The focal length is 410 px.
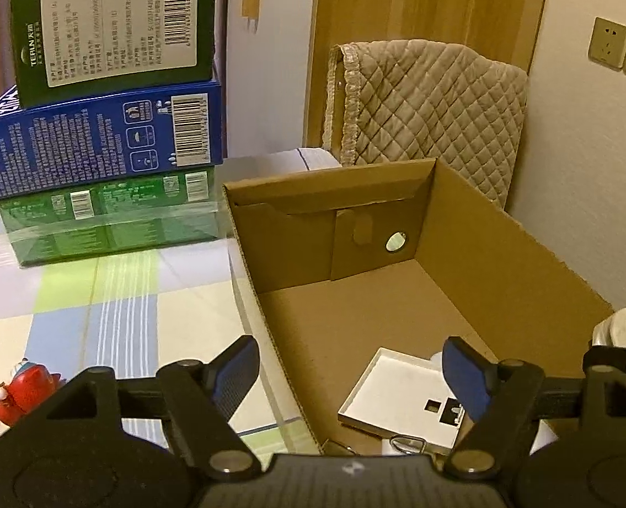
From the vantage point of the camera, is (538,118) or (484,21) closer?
(484,21)

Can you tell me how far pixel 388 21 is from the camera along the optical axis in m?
0.590

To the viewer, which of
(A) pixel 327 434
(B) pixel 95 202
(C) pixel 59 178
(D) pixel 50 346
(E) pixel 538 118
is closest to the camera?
(A) pixel 327 434

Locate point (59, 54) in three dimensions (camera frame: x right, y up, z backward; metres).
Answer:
(-0.242, 0.182, -0.298)

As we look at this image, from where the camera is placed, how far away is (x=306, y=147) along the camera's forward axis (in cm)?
69.7

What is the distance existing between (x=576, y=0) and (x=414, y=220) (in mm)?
636

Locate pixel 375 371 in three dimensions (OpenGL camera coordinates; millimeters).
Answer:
(51, -99, -332)

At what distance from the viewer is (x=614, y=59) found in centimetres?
54.5

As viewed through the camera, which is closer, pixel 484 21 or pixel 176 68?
pixel 176 68

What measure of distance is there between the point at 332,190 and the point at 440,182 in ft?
0.374

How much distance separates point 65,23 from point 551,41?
0.851m

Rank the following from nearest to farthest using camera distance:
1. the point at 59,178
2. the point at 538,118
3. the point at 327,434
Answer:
1. the point at 327,434
2. the point at 59,178
3. the point at 538,118

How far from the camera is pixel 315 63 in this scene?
601mm

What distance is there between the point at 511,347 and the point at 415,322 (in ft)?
0.325

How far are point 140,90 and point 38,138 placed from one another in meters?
0.119

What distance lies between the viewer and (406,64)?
60.2 cm

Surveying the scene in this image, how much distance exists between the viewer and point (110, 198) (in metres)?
0.402

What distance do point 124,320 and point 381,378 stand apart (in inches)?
9.87

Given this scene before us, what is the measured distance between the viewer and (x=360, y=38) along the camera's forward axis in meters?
0.594

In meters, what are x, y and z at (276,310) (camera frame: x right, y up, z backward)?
(-0.036, -0.055, -0.397)

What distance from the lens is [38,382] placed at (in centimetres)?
26.6

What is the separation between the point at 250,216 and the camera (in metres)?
0.352

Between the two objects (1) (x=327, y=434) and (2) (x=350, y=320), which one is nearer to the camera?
(1) (x=327, y=434)
